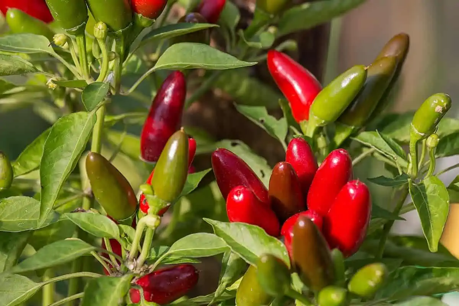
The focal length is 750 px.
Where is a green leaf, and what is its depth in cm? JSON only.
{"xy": [62, 154], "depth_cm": 35.3}
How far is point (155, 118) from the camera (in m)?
0.429
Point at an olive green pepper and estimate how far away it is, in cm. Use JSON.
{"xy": [312, 255], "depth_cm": 31.6}
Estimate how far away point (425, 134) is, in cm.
38.1
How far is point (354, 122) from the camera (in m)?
0.431
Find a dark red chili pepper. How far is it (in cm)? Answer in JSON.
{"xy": [163, 116], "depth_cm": 42.8}
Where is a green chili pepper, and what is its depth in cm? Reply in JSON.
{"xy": [171, 168], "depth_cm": 32.3}
